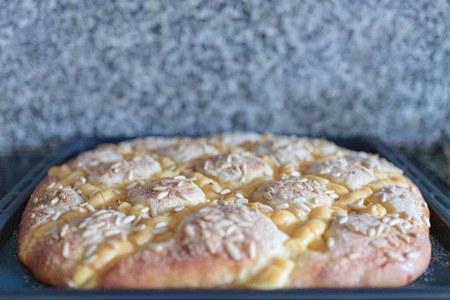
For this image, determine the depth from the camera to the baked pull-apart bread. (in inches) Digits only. 18.9
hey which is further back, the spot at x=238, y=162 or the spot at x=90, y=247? spot at x=238, y=162
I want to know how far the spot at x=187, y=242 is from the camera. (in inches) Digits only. 18.1
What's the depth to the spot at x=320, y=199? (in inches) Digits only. 20.6
